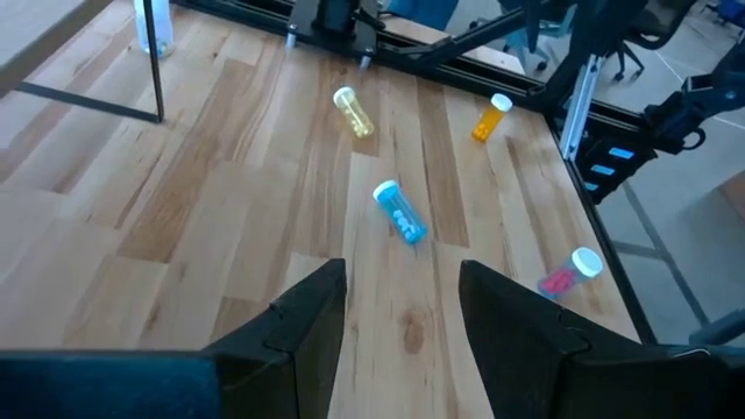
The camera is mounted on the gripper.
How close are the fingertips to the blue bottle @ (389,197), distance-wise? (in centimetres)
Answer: Approximately 26.8 cm.
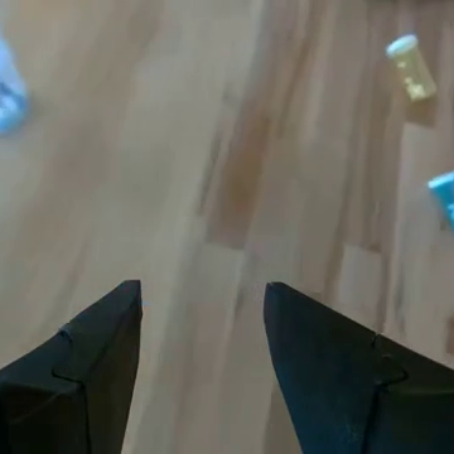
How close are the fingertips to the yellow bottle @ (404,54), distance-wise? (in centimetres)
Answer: Approximately 42.6 cm.
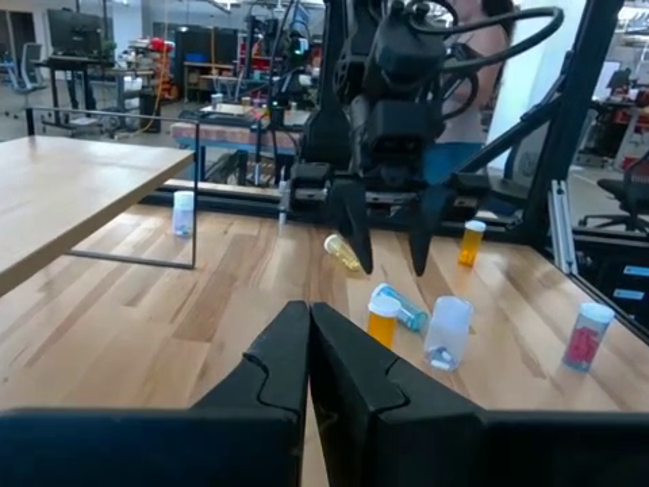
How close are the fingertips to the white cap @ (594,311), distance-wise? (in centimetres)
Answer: Approximately 40.1 cm.
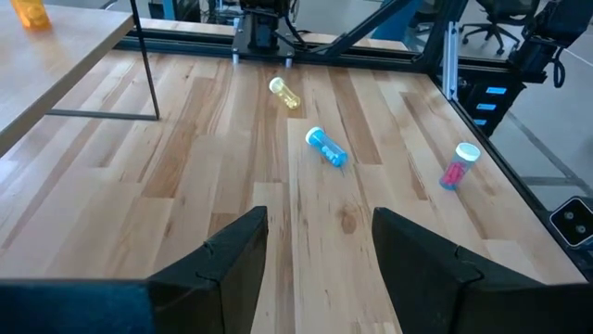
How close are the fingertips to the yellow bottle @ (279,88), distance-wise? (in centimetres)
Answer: Approximately 43.6 cm.
